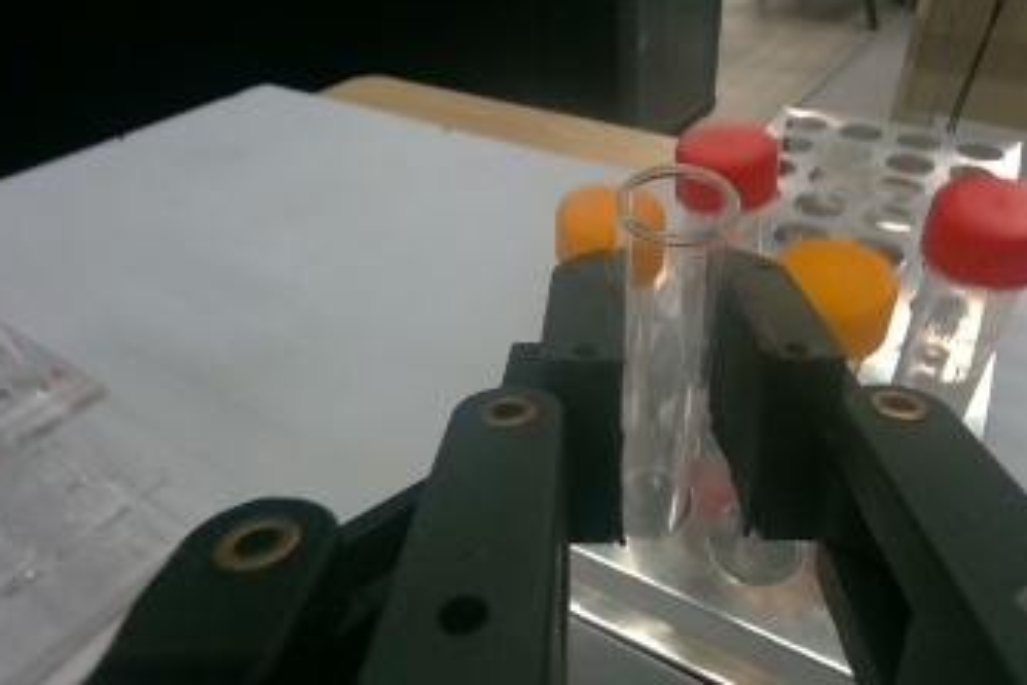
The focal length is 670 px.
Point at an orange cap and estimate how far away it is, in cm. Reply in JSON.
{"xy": [840, 273], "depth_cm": 10.8}
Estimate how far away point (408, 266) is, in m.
0.346
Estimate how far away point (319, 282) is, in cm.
33.5
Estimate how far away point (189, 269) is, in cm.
34.4
